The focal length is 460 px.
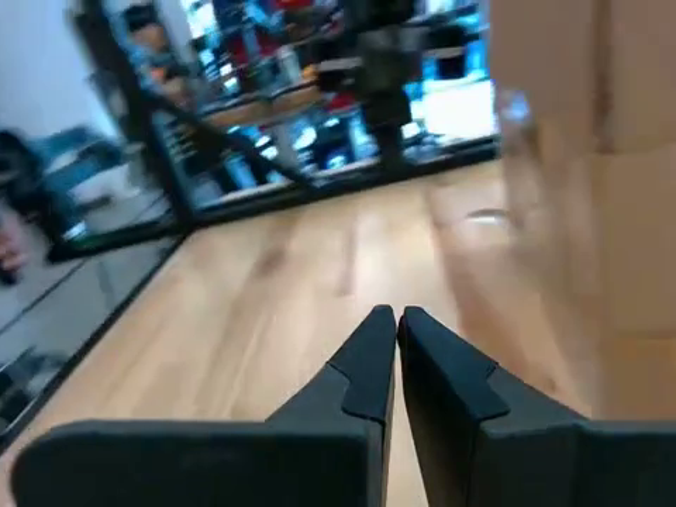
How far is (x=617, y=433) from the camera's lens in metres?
0.034

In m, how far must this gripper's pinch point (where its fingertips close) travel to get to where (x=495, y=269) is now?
0.288

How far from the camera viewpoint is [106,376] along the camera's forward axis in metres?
0.401

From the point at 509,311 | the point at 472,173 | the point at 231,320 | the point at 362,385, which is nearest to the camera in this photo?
the point at 362,385

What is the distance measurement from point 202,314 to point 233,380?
5.08 inches

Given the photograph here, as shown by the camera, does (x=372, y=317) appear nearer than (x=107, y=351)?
Yes

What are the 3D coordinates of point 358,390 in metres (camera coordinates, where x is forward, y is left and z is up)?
(0.065, -0.003, -0.020)

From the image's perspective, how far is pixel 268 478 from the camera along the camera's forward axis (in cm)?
3.6

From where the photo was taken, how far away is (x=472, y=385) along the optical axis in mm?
67

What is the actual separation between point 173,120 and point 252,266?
269 mm

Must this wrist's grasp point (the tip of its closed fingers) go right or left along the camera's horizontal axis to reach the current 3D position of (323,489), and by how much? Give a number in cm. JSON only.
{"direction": "left", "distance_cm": 1.8}

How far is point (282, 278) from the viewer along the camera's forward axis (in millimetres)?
476

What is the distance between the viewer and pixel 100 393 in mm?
381

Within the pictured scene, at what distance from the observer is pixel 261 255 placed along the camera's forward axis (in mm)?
548

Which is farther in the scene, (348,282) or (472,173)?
(472,173)

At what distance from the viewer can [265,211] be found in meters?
0.688

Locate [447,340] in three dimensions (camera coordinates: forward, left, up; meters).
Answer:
(0.084, -0.020, -0.016)

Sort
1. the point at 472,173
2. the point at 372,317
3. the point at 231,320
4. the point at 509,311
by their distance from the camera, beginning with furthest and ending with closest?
the point at 472,173 → the point at 231,320 → the point at 509,311 → the point at 372,317

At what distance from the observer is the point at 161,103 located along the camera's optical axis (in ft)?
2.086

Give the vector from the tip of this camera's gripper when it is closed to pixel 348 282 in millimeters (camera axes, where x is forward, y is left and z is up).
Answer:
(319, 7, -8)

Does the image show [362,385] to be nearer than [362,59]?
Yes

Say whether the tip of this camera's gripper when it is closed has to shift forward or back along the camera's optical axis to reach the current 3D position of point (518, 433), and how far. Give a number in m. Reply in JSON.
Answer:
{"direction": "back", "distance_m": 0.062}

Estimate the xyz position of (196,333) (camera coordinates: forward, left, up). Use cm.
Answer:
(42.5, 12.9, -7.3)

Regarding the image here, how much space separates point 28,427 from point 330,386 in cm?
39.2

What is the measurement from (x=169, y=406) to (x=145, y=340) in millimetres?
120

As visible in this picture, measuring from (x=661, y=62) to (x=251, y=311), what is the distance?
0.363 m

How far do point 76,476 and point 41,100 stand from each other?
3.578 metres
